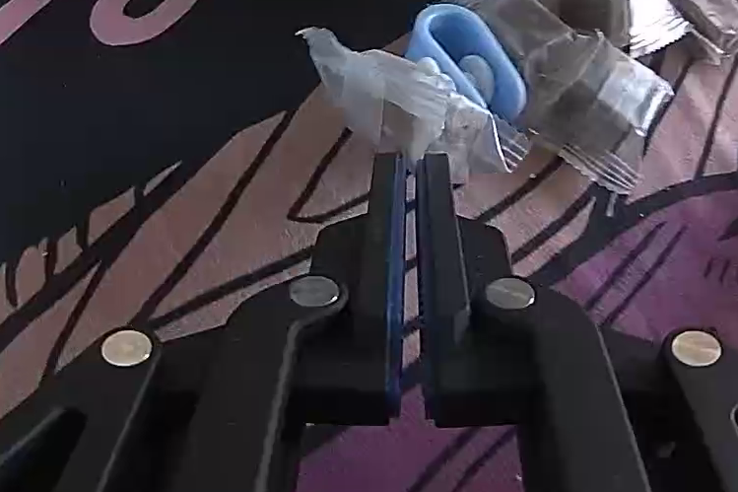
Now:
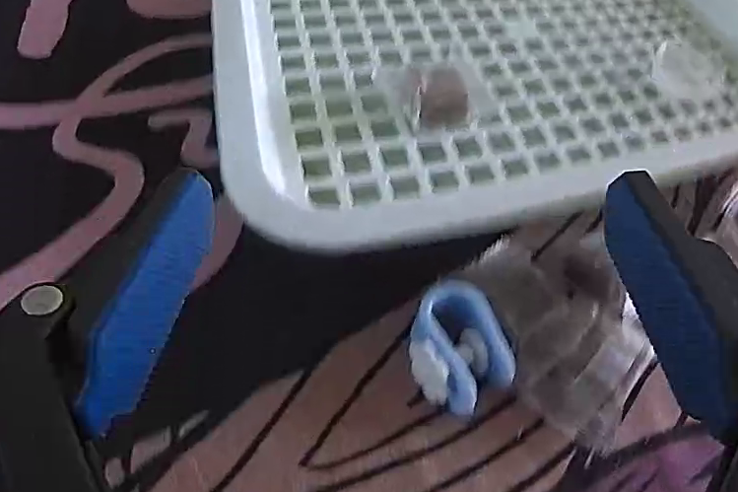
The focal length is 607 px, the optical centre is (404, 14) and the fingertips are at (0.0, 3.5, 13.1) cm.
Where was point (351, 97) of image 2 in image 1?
out of view
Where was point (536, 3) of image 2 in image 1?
out of view
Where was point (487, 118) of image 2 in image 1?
out of view
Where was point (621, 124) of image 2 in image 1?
out of view
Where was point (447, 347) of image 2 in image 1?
[449, 64]
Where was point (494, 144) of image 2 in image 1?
out of view
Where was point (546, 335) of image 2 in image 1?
[552, 60]
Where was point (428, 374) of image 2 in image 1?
[428, 95]
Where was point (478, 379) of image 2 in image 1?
[486, 101]
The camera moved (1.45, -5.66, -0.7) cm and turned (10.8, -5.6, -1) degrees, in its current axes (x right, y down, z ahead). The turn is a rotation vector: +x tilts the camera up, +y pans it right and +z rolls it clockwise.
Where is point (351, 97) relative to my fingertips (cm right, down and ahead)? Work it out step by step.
In image 1: out of view, so can't triangulate
Estimated depth ≈ 26.4 cm
Right of the camera = (x - centre x) * depth / focal length = (351 - 404) * 26.4 / 607 = -2.3 cm
Down from the camera = (y - centre y) * depth / focal length = (97 - 14) * 26.4 / 607 = 3.6 cm
Offset = (right, down, depth) - fingertips = (-2.3, 3.6, 26.4) - (0.0, 3.5, 13.1) = (-2.3, 0.1, 13.3) cm
Is that point where the fingertips would close? no
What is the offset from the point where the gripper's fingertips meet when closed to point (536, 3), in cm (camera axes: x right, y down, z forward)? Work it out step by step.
In image 1: out of view, so can't triangulate
Estimated depth ≈ 35.0 cm
Right of the camera = (x - centre x) * depth / focal length = (536 - 404) * 35.0 / 607 = 7.6 cm
Down from the camera = (y - centre y) * depth / focal length = (3 - 14) * 35.0 / 607 = -0.6 cm
Offset = (right, down, depth) - fingertips = (7.6, -0.6, 35.0) - (0.0, 3.5, 13.1) = (7.6, -4.1, 21.9) cm
Is that point where the fingertips would close? no
